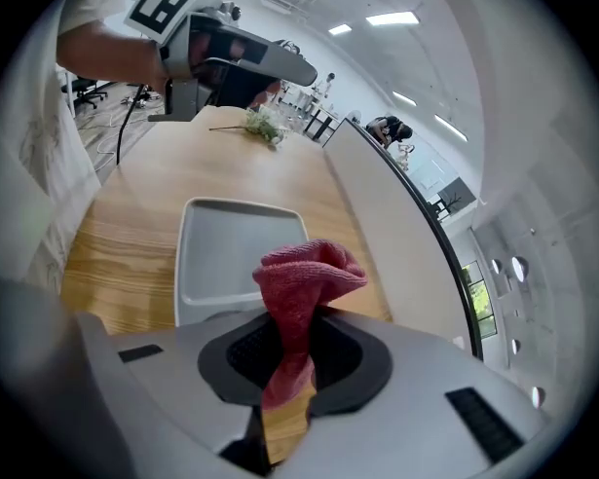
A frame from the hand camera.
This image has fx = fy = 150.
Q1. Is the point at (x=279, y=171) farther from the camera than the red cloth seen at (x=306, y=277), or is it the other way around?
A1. the point at (x=279, y=171)

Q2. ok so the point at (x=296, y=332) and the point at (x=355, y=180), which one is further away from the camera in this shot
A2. the point at (x=355, y=180)

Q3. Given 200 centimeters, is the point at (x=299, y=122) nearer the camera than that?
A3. no

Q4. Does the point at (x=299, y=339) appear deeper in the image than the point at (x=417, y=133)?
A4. no

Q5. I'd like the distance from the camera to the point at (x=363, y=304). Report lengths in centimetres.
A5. 38.6 centimeters

